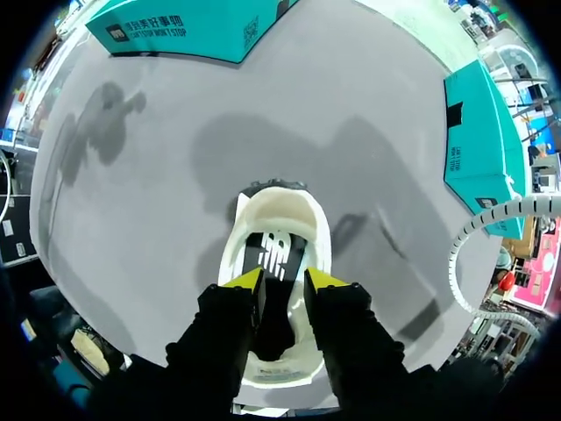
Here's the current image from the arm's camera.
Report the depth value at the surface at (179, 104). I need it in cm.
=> It's about 20.1 cm away.
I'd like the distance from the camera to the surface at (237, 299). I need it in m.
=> It's 0.084 m away.
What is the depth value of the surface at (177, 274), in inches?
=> Looks like 8.0 in.
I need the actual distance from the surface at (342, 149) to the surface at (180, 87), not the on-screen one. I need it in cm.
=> I'd say 24.7 cm.
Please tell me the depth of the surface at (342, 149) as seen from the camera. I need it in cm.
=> It's roughly 22.7 cm from the lens.
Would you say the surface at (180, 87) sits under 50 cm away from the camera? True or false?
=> True.
